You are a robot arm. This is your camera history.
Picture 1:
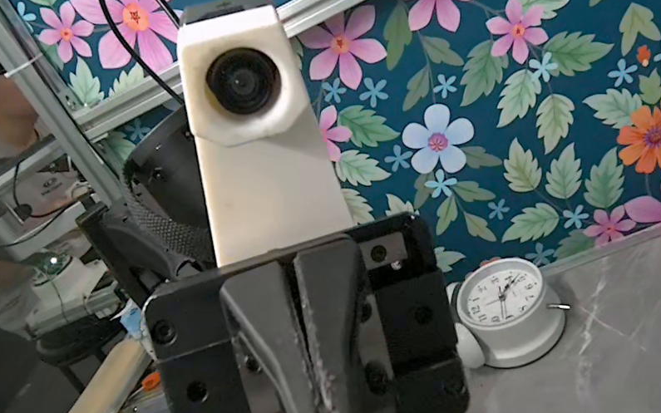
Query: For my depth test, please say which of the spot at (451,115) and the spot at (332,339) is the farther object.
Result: the spot at (451,115)
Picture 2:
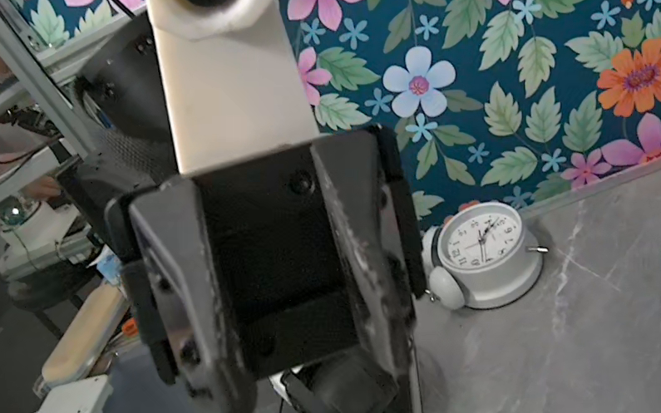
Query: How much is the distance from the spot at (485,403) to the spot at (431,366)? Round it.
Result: 7 cm
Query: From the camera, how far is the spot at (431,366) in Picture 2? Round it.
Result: 59 cm
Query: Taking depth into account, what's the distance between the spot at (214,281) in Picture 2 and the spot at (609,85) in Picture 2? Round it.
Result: 67 cm
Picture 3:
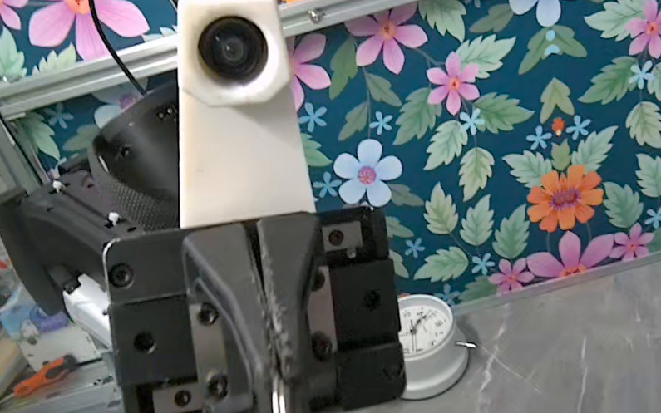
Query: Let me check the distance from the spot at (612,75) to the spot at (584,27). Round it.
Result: 7 cm
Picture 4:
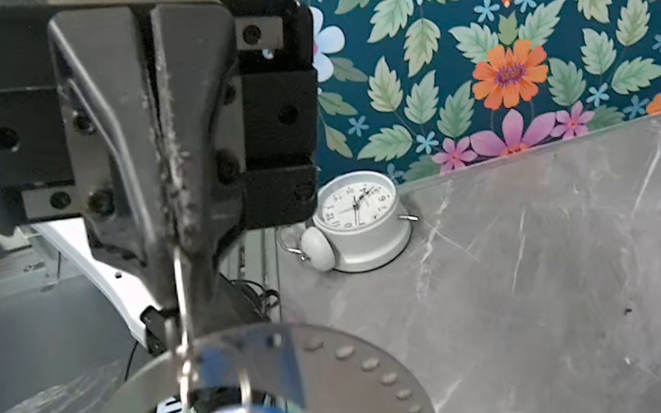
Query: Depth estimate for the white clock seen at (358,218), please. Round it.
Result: 63 cm
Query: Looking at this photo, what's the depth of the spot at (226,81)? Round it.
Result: 15 cm
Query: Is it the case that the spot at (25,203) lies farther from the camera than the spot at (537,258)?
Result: no
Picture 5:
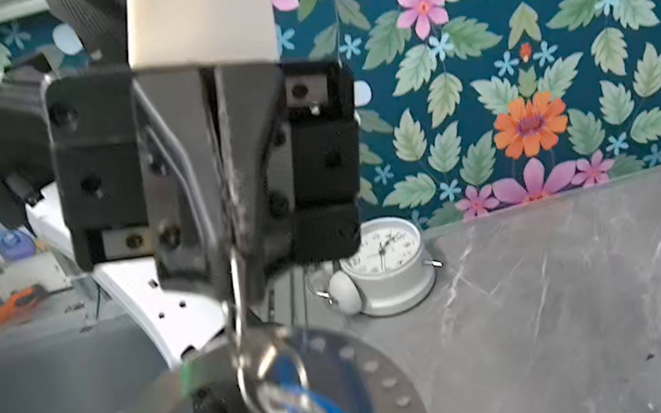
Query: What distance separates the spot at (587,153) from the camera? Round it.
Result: 79 cm
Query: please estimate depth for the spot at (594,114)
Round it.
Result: 76 cm
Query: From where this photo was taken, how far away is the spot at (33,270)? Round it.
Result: 84 cm
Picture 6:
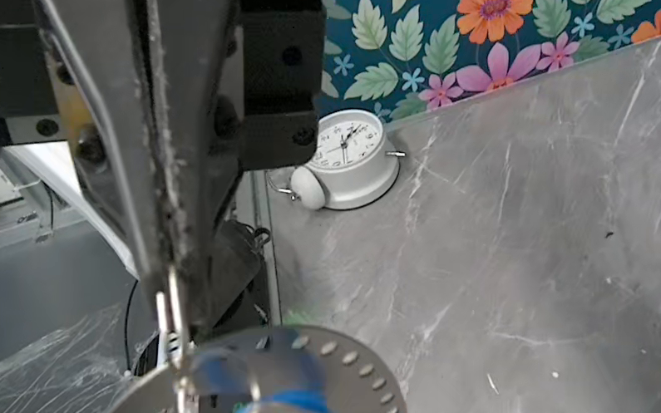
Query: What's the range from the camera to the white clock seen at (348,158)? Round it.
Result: 63 cm
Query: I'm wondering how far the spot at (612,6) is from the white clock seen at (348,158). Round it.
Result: 44 cm
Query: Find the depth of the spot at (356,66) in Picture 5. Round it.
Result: 70 cm
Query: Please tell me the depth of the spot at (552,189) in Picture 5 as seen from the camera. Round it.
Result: 81 cm
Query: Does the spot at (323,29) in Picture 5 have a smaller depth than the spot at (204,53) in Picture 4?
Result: no
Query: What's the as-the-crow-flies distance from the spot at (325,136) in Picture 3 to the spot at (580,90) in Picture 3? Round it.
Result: 32 cm
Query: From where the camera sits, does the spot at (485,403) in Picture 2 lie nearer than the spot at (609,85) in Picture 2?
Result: yes
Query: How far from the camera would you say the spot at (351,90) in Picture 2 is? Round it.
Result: 69 cm
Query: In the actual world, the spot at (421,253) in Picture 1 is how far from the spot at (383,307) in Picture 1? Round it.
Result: 2 cm
